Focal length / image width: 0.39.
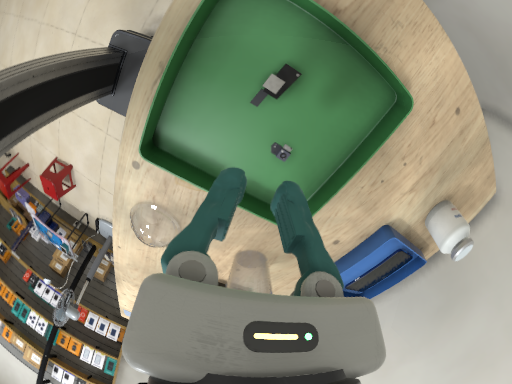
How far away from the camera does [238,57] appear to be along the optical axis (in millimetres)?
148

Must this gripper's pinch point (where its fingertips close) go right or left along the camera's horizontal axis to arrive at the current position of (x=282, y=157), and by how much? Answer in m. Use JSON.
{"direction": "right", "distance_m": 0.025}

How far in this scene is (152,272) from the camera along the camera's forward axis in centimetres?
38.6

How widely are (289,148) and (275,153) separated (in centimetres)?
1.5

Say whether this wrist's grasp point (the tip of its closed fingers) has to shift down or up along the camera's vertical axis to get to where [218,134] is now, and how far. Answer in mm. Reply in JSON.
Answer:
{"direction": "up", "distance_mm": 57}

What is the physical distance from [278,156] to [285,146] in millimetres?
13

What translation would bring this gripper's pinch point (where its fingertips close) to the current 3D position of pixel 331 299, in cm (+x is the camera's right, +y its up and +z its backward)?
(2.0, -3.3, 7.3)

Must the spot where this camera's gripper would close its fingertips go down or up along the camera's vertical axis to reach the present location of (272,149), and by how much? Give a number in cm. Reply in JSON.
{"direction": "up", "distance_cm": 4.2}

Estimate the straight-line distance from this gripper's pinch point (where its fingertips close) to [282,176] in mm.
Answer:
104

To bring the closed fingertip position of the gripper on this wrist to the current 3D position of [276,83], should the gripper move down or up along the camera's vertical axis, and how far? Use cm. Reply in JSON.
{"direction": "up", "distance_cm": 9.4}

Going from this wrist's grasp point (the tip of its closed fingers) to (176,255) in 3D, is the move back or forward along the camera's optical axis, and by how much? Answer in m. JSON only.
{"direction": "back", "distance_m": 0.059}

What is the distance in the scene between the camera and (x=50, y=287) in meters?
1.137

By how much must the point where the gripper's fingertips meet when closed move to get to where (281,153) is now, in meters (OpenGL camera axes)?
(0.024, 0.038, -0.077)

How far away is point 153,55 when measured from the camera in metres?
0.144

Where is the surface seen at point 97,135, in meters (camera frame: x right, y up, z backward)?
(-1.162, 0.414, -1.103)

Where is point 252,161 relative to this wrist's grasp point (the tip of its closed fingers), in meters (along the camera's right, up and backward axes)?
(-0.006, 0.031, -0.089)

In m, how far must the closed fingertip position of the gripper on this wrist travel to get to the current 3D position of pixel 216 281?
0.071

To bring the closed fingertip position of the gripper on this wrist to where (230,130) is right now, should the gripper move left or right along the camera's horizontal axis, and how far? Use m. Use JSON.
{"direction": "left", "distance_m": 0.027}

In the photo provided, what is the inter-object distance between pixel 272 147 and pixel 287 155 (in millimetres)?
17

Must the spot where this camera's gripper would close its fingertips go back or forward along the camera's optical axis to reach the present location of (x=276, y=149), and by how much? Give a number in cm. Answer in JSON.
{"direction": "forward", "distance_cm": 7.8}
